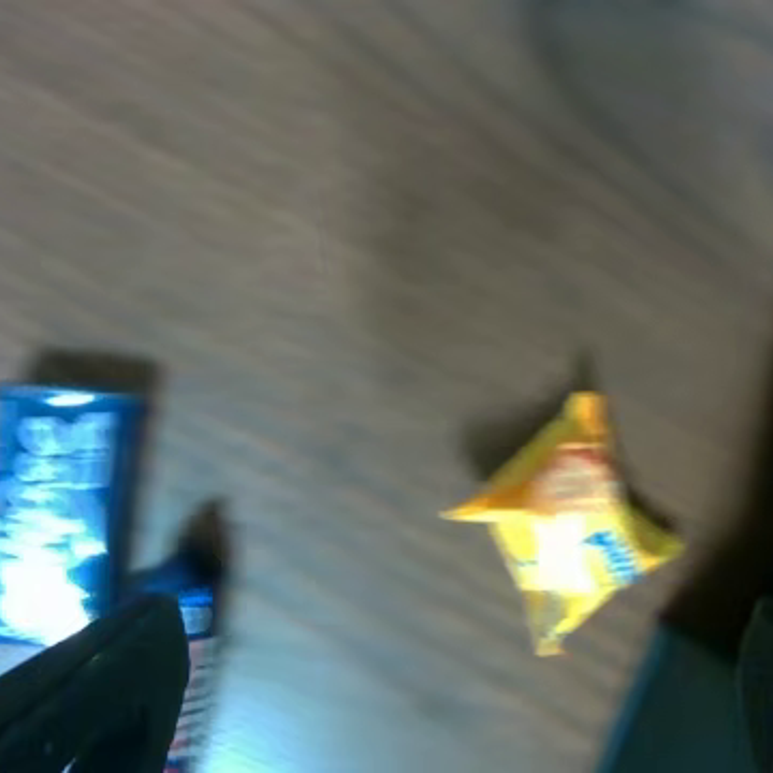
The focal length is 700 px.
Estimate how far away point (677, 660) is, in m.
0.247
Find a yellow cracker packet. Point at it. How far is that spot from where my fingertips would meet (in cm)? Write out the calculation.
Where the fingertips would meet: pixel (451, 634), depth ≈ 9.5 cm
Yellow cracker packet: pixel (578, 544), depth ≈ 22.1 cm
Ahead = object depth - fingertip depth = 22.1 - 9.5 = 12.6 cm
Right of the fingertips ≈ 3.9 cm
Down from the fingertips ≈ 1.6 cm
Distance = √(ahead² + right² + down²) = √(12.6² + 3.9² + 1.6²) = 13.3 cm
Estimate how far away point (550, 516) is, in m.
0.219
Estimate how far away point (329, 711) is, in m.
0.241
